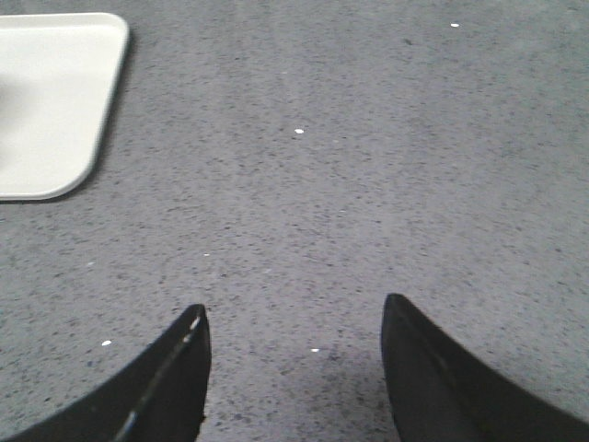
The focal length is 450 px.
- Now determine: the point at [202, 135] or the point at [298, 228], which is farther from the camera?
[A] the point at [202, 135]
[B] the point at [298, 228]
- A
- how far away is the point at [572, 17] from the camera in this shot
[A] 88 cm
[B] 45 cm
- B
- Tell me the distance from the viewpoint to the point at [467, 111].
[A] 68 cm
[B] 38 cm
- B
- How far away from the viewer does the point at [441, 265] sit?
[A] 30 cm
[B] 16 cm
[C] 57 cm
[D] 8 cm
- A
